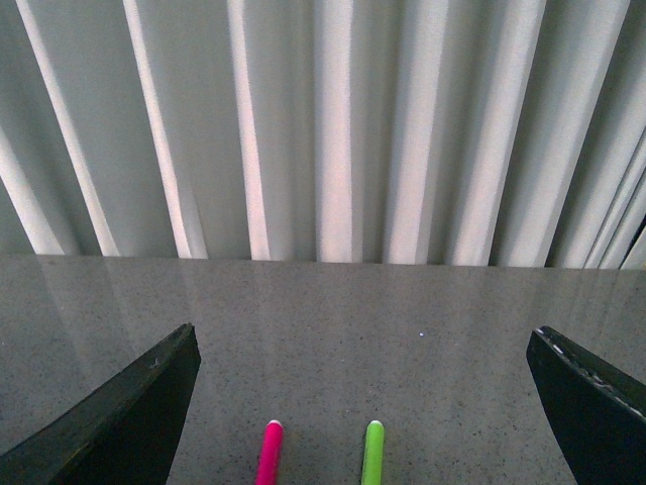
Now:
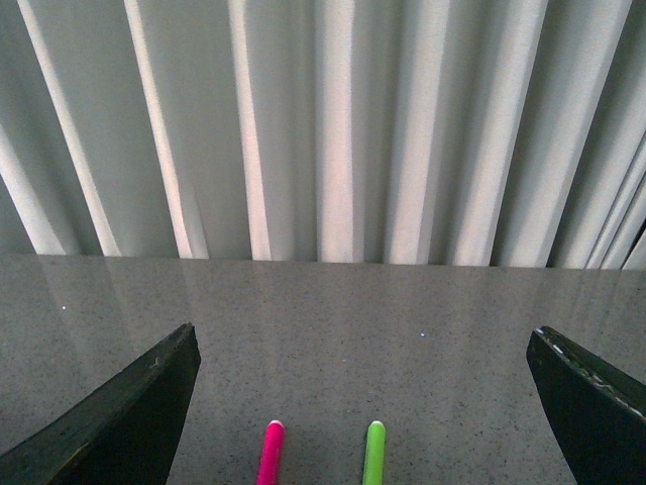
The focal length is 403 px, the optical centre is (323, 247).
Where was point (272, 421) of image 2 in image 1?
[270, 421]
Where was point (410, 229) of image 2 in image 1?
[409, 229]
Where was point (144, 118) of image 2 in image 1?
[143, 118]
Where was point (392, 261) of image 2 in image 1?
[391, 260]
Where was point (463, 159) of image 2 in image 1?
[462, 158]
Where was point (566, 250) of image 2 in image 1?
[565, 249]
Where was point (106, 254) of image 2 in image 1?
[105, 254]
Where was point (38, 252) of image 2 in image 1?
[37, 252]
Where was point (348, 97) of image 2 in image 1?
[347, 97]
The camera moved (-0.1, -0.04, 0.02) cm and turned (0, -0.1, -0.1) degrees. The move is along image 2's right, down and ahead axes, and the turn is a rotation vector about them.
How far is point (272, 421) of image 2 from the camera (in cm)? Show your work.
Match in image 1: (270, 421)
Lens distortion: small
With the camera's turn undone = (270, 421) rotated by (0, 0.1, 0.1) degrees = (270, 421)
Disparity in x = 270 - 272 = -2 px, too small to triangulate
Estimated depth: about 38.7 cm
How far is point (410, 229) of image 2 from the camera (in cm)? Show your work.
Match in image 1: (409, 229)
Lens distortion: small
With the camera's turn undone = (409, 229) rotated by (0, 0.1, 0.1) degrees = (410, 229)
Disparity in x = 410 - 410 = 0 px, too small to triangulate
Estimated depth: about 63.1 cm
